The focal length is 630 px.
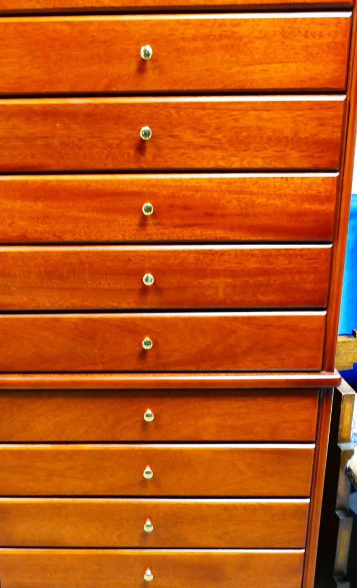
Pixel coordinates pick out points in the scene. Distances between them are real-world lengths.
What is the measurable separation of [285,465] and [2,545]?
0.52m

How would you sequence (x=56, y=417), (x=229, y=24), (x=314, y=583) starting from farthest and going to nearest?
(x=314, y=583) → (x=56, y=417) → (x=229, y=24)

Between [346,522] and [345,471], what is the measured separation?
10 centimetres

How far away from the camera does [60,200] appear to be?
3.04ft

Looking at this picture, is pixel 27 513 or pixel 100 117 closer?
pixel 100 117

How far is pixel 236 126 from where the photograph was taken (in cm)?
91

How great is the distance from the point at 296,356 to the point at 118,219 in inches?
13.8

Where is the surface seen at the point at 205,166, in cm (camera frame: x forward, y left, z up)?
(92, -4, 18)

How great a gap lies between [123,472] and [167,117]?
1.92 feet

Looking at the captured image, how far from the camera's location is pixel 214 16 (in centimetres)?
87

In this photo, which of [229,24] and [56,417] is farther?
[56,417]

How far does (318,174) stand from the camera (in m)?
0.93

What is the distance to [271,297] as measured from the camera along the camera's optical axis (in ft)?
3.20

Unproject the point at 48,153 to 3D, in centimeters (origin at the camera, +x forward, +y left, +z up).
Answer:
(91, 19, 20)

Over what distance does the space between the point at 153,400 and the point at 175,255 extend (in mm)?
246

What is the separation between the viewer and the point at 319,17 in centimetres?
87

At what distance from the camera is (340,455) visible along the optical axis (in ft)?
3.98

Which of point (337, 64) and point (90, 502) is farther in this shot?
point (90, 502)

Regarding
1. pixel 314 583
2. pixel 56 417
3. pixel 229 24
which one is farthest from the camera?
pixel 314 583

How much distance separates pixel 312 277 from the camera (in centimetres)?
97

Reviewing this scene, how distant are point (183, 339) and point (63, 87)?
408mm

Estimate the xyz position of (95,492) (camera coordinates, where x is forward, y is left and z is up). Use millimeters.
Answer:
(1078, 144, -344)

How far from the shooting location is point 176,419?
3.41 feet
